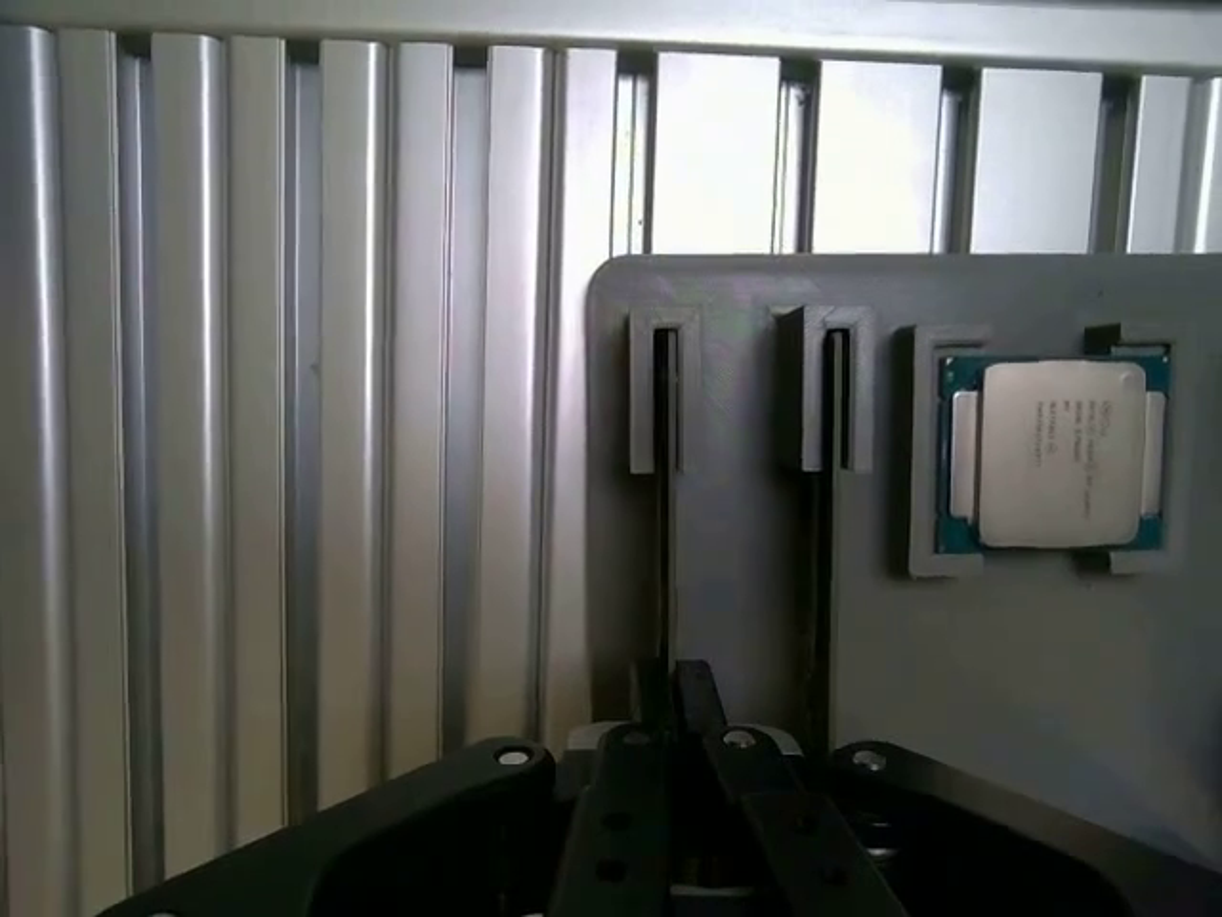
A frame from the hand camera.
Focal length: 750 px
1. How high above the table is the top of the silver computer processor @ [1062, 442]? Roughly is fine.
2 cm
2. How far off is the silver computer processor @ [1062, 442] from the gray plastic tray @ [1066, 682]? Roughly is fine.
6 cm
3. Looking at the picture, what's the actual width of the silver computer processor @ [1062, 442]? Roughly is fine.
4 cm
